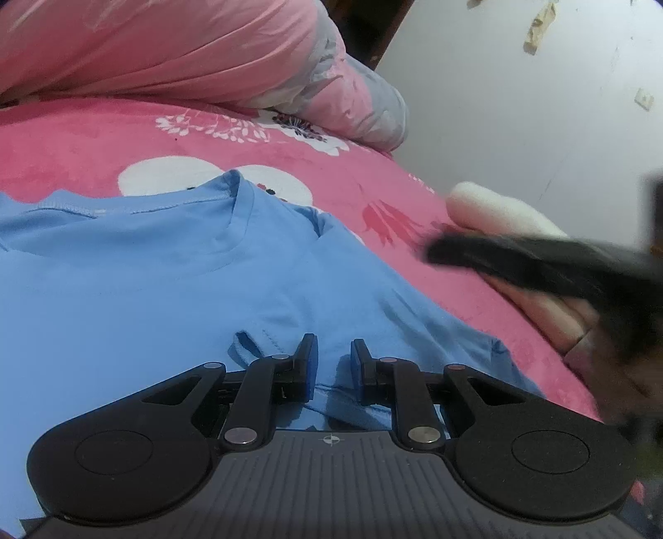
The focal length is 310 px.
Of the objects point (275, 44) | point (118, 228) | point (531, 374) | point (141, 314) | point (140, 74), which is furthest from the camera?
point (275, 44)

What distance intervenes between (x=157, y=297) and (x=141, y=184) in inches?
4.70

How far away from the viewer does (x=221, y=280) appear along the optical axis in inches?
6.37

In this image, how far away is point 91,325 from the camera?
0.103 m

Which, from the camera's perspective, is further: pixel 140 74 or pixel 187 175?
pixel 140 74

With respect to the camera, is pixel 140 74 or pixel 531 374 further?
pixel 140 74

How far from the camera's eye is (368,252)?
0.818 ft

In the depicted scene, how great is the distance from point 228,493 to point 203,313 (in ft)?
0.348

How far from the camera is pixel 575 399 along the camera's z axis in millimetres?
242

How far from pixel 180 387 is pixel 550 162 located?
142.8cm

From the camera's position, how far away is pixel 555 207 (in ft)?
3.386

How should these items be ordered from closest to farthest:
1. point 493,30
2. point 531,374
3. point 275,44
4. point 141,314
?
point 141,314 → point 531,374 → point 275,44 → point 493,30

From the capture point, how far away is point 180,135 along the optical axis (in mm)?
298

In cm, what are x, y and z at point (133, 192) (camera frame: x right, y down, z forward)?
(-14.5, -5.9, 18.8)

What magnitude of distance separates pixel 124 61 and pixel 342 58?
0.488 m

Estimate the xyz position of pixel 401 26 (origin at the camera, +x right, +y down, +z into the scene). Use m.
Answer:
(0.411, -1.477, 1.396)

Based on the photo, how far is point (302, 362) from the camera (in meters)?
0.109

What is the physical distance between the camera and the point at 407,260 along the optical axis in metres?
0.317

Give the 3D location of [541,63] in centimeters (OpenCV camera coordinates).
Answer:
(94.2, -95.1, 92.1)

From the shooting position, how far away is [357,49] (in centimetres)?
171.2

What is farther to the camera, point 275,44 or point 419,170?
point 419,170

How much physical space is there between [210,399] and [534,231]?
413mm

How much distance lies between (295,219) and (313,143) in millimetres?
336
